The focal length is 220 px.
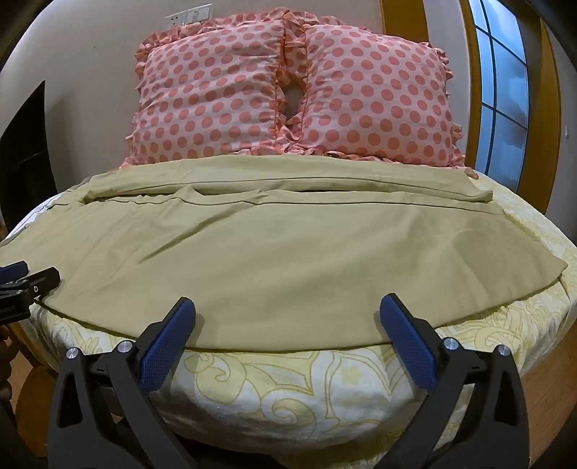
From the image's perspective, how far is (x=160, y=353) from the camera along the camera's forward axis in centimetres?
6.7

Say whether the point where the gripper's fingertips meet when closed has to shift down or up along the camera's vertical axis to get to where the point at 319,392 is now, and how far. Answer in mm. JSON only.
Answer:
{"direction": "down", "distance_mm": 34}

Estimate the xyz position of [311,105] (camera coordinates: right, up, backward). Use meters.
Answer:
(0.050, 0.271, -0.409)

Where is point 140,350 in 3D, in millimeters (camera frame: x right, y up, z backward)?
(-55, -43, -61)

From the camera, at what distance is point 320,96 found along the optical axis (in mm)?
388

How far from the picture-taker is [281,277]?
0.442 ft

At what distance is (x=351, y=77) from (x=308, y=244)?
0.388 metres

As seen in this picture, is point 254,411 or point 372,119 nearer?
point 254,411

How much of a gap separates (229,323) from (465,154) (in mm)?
835

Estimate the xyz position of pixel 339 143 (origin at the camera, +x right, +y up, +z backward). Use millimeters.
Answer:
(101, 178, -396)

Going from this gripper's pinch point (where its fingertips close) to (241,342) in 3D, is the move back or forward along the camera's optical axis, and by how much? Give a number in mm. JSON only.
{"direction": "back", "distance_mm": 26}

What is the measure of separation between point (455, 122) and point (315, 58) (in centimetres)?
47.9

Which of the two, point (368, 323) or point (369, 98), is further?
point (369, 98)

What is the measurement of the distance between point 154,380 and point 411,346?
0.100 metres

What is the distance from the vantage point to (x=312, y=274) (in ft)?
0.444

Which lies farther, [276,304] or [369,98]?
[369,98]

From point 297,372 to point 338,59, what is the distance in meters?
0.509

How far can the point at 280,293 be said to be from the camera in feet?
0.413

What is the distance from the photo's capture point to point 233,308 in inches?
4.71

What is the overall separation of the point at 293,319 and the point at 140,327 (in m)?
0.093

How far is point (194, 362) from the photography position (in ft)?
0.302

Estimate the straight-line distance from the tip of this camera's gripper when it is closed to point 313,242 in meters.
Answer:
0.050

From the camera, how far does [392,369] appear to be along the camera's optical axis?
0.086 m

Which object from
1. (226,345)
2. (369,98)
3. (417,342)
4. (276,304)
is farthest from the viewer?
(369,98)

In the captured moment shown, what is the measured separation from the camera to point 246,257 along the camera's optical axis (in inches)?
6.00

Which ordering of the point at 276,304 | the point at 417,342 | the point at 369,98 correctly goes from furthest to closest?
1. the point at 369,98
2. the point at 276,304
3. the point at 417,342

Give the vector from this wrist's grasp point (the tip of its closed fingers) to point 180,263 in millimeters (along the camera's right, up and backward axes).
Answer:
(-81, 15, -22)
